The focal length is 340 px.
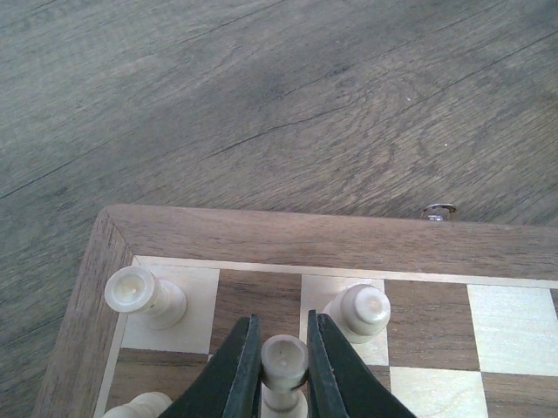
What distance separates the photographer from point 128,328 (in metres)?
0.119

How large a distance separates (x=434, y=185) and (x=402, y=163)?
0.77 inches

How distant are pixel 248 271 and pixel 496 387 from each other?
0.303ft

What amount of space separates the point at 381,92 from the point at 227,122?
0.090m

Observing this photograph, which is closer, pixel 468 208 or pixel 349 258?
pixel 349 258

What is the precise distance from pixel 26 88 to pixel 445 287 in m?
0.247

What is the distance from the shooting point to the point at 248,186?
17.2 centimetres

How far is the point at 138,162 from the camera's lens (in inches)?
7.02

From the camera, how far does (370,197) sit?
16.9 cm

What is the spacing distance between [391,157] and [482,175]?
47 millimetres

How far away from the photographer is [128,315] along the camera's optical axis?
0.397 feet

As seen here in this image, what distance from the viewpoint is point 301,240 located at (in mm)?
133

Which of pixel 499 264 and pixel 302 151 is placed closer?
pixel 499 264

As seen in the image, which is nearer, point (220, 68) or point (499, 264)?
point (499, 264)

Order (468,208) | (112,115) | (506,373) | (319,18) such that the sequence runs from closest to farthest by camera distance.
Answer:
(506,373)
(468,208)
(112,115)
(319,18)

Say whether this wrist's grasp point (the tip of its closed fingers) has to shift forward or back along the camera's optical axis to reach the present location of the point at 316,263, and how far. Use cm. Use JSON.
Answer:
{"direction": "forward", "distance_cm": 3.4}

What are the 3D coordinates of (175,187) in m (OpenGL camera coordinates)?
(-0.054, 0.012, -0.172)

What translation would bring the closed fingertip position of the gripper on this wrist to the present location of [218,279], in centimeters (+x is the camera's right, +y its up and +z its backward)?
(-2.4, 1.0, -3.2)

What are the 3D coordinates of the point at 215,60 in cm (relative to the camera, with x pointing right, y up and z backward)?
(-4.1, 9.4, -21.0)

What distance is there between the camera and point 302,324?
12.0cm

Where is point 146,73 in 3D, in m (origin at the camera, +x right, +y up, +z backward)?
(-0.083, 0.084, -0.205)

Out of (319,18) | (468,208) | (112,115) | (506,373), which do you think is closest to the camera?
(506,373)

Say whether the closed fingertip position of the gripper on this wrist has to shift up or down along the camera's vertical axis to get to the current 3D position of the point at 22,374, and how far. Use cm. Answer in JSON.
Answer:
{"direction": "down", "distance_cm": 3.1}

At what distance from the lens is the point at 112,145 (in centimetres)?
18.3

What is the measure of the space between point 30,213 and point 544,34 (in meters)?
0.319

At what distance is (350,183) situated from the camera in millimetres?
173

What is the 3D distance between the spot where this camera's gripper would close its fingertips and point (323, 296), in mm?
33
